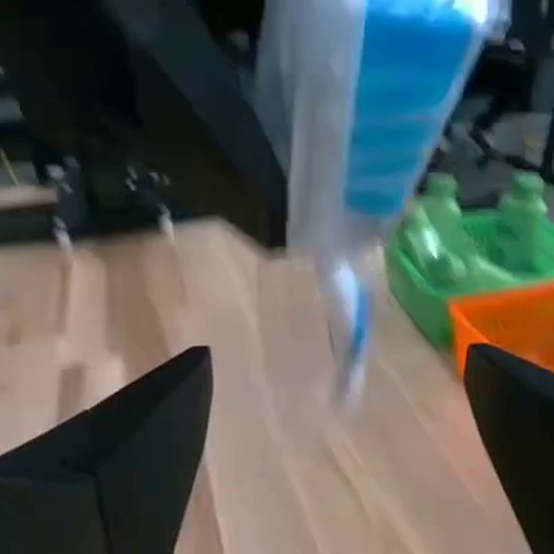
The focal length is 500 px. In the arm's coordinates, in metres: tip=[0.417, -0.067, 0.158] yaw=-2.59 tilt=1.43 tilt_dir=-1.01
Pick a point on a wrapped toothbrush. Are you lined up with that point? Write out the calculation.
Wrapped toothbrush: pixel (383, 106)
Spot straight below the gripper: (349, 360)
Error right in the image ≈ 0.000 m
Error up in the image ≈ -0.029 m (measured in the arm's xy plane; from this camera angle, the point appears above the landing spot)
Image right, in the arm's axes = (cos(yaw), sin(yaw)) = (cos(-2.59), sin(-2.59)) = (-0.852, -0.524)
Image up, in the arm's axes = (-sin(yaw), cos(yaw)) = (0.524, -0.852)
Move = error right × image right + error up × image up = 0.000 × (-0.852, -0.524) + (-0.029) × (0.524, -0.852) = (-0.015, 0.025) m
Goal = tip + move = (0.417, -0.067) + (-0.015, 0.025) = (0.402, -0.042) m
Length of the move = √((-0.015)² + 0.025²) = 0.029 m
Lined up (within 0.02 m)? 0.029 ≥ 0.02, so no
